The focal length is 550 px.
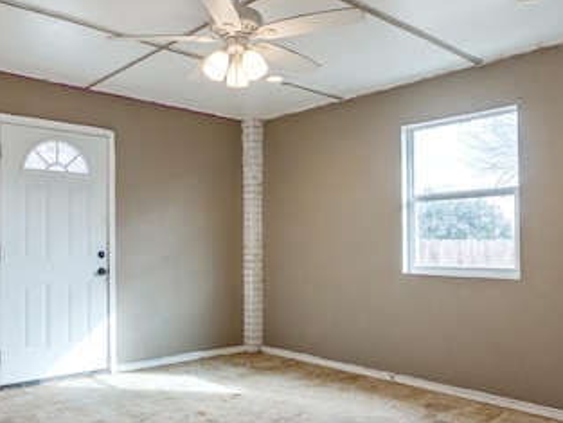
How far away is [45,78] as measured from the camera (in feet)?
14.9

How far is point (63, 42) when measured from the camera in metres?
3.74

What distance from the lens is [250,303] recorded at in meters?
6.06

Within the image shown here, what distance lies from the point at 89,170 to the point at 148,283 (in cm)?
123

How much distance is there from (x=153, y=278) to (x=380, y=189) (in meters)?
2.31

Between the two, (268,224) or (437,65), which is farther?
(268,224)

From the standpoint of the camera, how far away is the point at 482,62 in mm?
4397

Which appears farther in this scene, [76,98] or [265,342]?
[265,342]

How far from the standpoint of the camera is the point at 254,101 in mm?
5474

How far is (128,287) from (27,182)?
1.34 meters

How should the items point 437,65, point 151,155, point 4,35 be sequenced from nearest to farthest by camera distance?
point 4,35 < point 437,65 < point 151,155

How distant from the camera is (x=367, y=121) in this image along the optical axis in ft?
16.9

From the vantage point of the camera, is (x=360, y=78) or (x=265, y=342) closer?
(x=360, y=78)

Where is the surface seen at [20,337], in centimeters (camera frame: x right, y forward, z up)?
(-217, 433, -105)

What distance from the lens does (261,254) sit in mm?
6109

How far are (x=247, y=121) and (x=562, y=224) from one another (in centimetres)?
331

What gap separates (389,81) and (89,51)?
8.15 feet

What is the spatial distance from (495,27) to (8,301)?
409cm

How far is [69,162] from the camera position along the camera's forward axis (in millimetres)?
4728

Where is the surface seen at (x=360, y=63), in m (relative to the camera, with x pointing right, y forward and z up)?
(0.59, 4.36, 1.12)

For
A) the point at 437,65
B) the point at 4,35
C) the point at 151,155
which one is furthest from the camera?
the point at 151,155

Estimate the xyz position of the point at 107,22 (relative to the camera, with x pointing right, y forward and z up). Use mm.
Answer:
(-1101, 3413, 1180)

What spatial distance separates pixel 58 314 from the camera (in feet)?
15.0
